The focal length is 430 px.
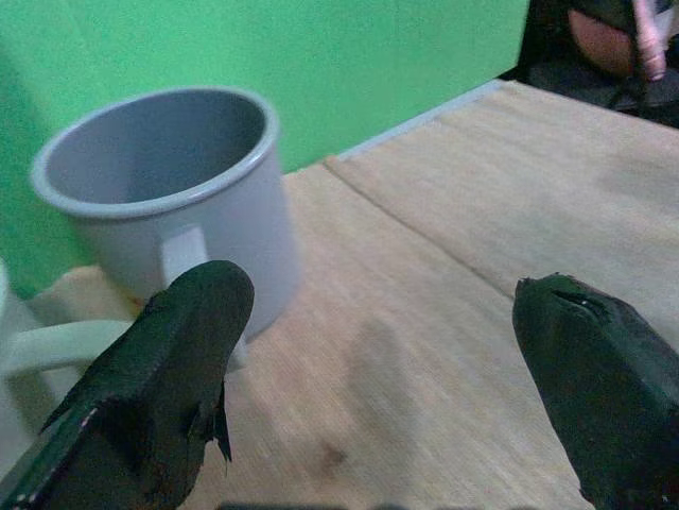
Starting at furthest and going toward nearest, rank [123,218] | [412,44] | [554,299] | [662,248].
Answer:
[412,44] > [662,248] > [123,218] > [554,299]

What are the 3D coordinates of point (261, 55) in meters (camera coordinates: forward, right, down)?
(0.230, -0.044, -0.106)

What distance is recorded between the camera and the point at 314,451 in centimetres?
16.3

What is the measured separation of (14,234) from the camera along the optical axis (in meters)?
0.192

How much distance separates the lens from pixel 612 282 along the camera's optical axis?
213mm

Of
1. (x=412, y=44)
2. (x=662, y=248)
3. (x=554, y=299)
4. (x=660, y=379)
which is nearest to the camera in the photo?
(x=660, y=379)

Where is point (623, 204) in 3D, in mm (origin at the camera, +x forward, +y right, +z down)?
(254, 165, -29)

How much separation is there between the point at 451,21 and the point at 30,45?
0.855 ft

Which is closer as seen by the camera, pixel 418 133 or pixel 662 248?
pixel 662 248

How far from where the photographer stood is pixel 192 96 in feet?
0.588

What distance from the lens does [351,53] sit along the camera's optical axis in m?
0.267

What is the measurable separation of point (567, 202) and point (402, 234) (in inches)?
4.06

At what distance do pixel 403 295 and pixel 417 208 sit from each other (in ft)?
0.225

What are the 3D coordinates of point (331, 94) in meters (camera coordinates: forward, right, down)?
(0.273, -0.007, -0.101)

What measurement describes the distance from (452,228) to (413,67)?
0.135m

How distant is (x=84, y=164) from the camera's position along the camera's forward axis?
0.552 feet

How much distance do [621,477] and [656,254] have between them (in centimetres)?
20.0

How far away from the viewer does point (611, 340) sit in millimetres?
70

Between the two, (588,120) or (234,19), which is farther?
(588,120)

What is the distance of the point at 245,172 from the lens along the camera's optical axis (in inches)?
5.64

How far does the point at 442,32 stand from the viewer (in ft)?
1.019

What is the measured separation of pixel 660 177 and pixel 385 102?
18.3 cm

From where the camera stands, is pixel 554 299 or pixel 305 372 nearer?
pixel 554 299
